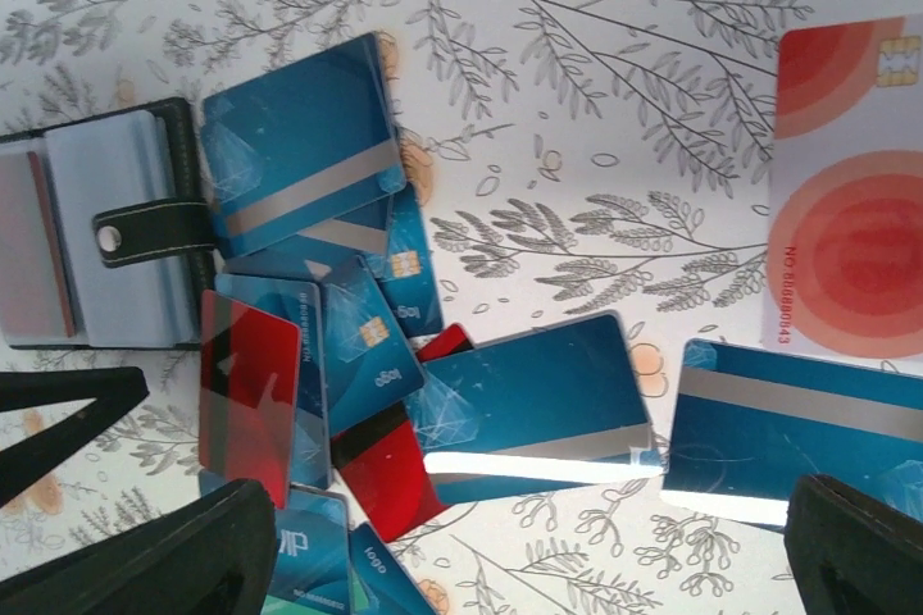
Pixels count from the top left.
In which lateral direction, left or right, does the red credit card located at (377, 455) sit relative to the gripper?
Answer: The answer is left.
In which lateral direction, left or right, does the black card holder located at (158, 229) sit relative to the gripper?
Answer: The answer is left.
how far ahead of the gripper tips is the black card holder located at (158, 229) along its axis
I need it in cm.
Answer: The black card holder located at (158, 229) is 12.5 centimeters ahead.
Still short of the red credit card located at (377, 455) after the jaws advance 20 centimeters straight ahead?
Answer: No.
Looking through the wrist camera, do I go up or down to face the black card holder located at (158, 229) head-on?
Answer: That's a move up.
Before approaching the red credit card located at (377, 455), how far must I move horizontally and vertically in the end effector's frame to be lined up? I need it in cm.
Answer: Aligning the claw with the red credit card located at (377, 455) in the gripper's own frame takes 6.2 centimeters to the left and 7.0 centimeters down.
